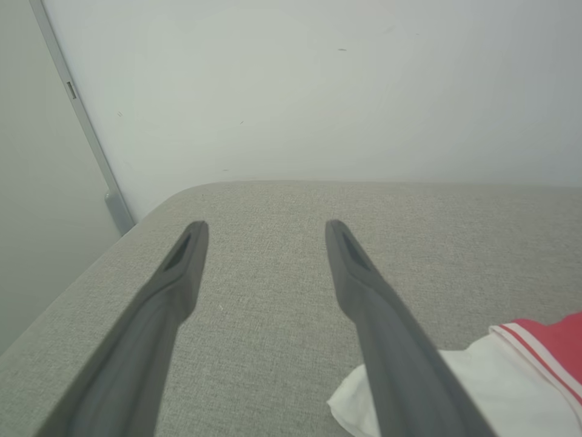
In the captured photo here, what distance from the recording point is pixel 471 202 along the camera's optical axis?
14.06 inches

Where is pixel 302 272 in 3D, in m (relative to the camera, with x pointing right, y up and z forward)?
(0.010, -0.050, 0.279)

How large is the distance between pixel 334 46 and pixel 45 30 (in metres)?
0.600

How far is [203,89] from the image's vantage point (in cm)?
59.5

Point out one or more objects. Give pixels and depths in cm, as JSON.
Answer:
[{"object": "grey rail", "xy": [89, 132], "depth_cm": 69.8}]

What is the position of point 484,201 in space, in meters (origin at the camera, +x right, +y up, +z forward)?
(0.227, 0.020, 0.355)

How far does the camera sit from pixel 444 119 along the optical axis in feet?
1.741

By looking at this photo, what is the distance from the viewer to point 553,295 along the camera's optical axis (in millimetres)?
231

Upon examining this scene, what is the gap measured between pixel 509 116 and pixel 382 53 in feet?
0.797

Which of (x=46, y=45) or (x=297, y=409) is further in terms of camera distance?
(x=46, y=45)

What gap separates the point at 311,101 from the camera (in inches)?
22.20

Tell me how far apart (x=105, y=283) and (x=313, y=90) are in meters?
0.462

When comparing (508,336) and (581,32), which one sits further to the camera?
(581,32)

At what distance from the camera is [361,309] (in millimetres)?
76

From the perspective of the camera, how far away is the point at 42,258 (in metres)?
0.616

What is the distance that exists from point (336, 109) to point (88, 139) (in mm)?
605

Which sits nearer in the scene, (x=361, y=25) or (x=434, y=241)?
(x=434, y=241)

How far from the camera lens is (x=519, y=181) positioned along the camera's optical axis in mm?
562
